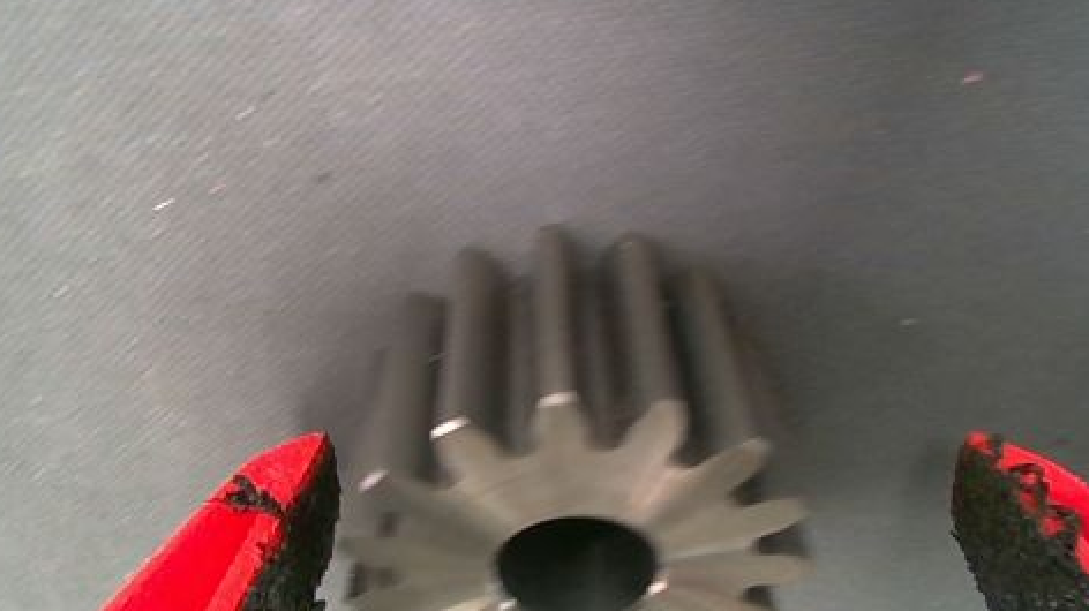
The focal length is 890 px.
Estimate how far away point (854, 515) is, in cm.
11.5
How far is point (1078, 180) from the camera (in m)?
0.09
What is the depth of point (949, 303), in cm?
9.8
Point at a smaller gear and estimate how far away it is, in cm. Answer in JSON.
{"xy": [564, 499], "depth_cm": 7.6}
